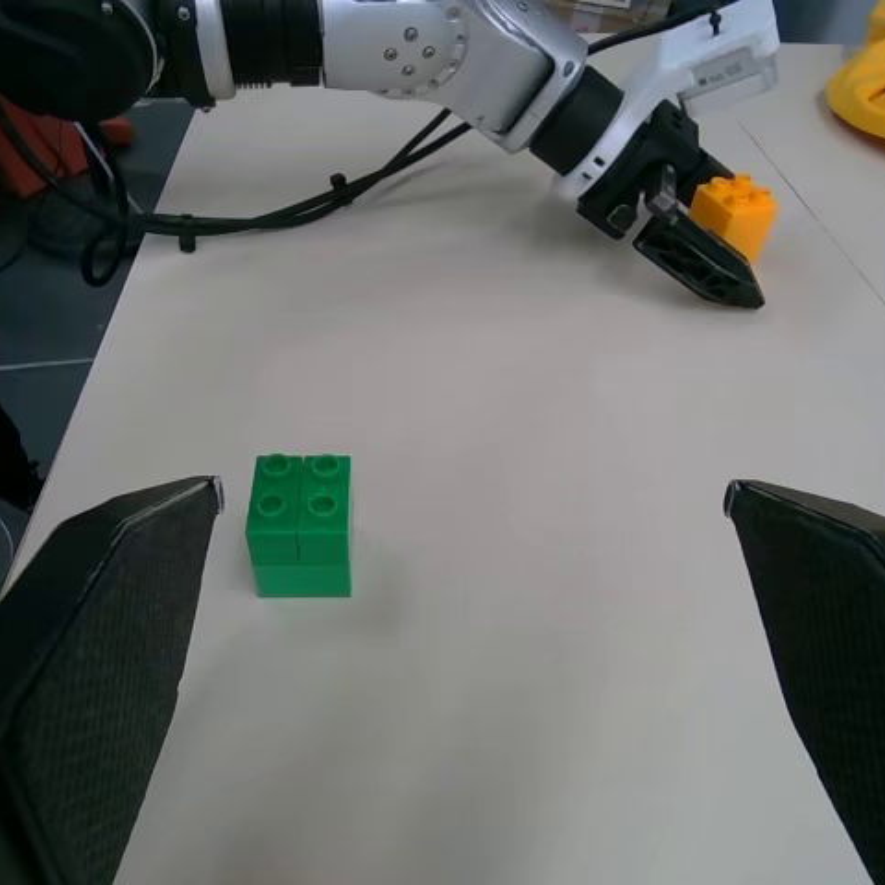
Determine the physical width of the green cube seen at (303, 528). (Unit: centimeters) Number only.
2.9
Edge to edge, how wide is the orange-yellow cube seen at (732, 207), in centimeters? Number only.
4.2
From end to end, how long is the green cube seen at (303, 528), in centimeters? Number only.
4.5
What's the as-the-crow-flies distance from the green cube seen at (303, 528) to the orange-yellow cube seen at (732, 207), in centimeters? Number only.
27.2
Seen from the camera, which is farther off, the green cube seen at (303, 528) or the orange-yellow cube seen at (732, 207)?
orange-yellow cube
